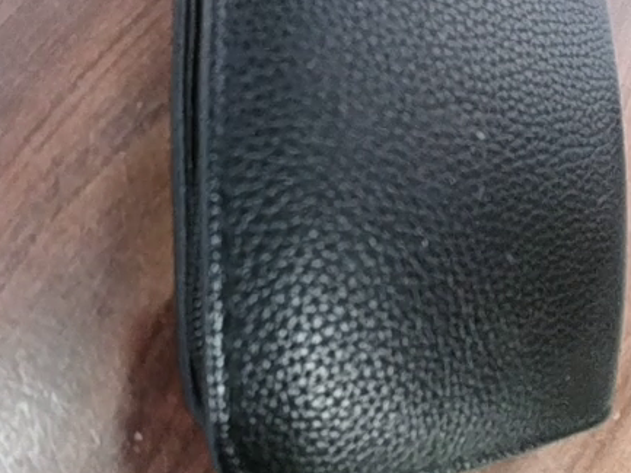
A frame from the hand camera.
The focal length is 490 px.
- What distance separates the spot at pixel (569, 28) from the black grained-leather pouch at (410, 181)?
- Roughly 60 millimeters
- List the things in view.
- A black pebbled leather-like pouch and a brown wood-grain surface are in view.
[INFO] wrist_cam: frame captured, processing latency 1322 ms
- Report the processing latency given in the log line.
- The processing latency is 1322 ms.
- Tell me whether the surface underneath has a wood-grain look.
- Yes, the surface underneath has a wood-grain look.
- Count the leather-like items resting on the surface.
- There is one leather-like item on the surface.
